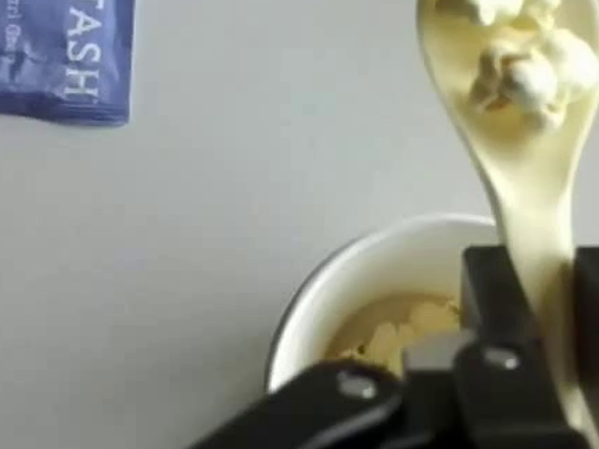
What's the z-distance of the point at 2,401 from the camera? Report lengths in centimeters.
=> I'd estimate 33.9 centimeters.
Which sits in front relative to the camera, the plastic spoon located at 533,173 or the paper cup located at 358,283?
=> Looks like the plastic spoon.
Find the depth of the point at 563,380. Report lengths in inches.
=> Roughly 6.4 inches.
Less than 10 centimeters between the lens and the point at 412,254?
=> No.
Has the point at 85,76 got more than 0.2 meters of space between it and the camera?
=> Yes.
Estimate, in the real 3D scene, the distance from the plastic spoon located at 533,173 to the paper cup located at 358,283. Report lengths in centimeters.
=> Around 8.3 centimeters, point to point.
